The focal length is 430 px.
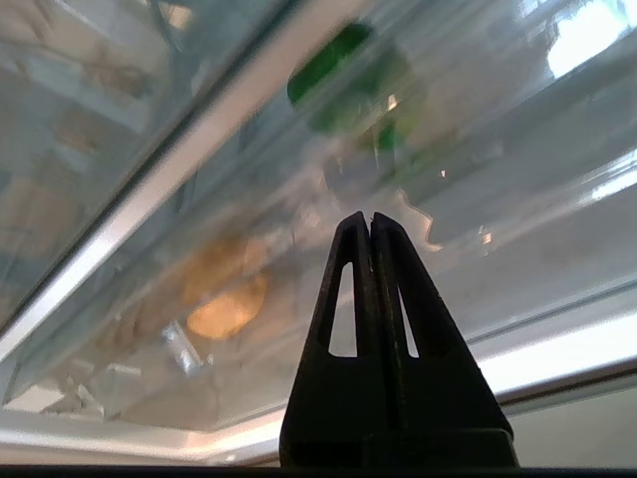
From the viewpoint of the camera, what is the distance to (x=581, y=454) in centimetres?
20.8

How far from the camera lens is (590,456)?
20.6 centimetres

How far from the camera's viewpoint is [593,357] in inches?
8.33

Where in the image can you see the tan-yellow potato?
(228, 312)

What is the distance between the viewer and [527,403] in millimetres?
236

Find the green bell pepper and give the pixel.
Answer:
[344,74]

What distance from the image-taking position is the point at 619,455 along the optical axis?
0.650ft

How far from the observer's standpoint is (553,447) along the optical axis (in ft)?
0.717

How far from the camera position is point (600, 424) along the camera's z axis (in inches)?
8.18

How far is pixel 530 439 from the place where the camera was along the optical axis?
0.228 m
